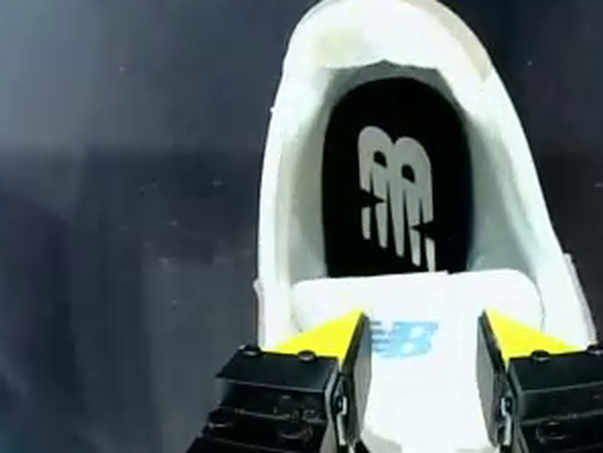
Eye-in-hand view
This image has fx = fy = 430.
What's the depth to the surface at <240, 35>, in millimeters? Answer: 230 millimetres from the camera.
depth from camera for the surface at <571, 153>
[millimeters] Answer: The camera is 181 millimetres from the surface at <571, 153>.
What depth would a depth sensor at the camera report for the surface at <161, 332>, in millimeters? Answer: Estimated at 247 millimetres.
Distance of the surface at <202, 295> from the lens, in millimeters? Answer: Its depth is about 238 millimetres.
